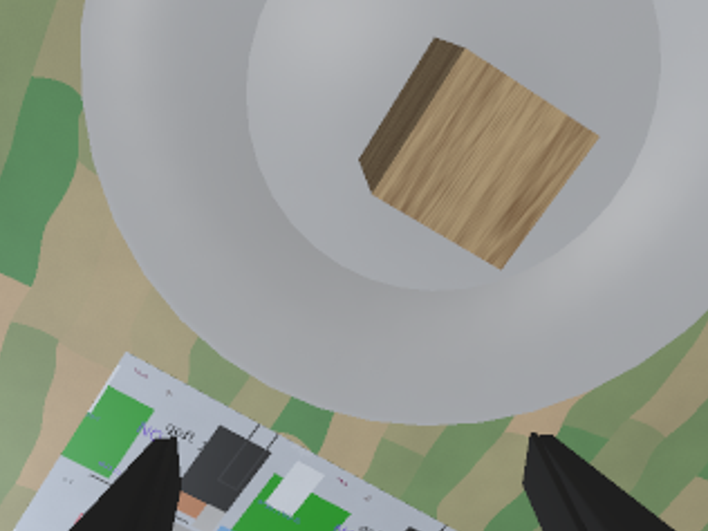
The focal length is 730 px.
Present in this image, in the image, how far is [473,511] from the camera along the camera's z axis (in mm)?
331

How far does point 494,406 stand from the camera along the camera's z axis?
0.292 m

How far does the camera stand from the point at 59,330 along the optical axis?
0.930 feet

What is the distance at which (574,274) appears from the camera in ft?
0.933

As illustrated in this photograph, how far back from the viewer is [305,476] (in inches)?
12.47

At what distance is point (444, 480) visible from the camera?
0.323 m

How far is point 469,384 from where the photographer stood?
29.0 cm

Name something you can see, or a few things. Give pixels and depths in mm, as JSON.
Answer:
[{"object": "block", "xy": [471, 153], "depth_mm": 218}, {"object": "plate", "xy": [325, 32], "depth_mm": 249}]

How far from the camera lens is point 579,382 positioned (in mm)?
290
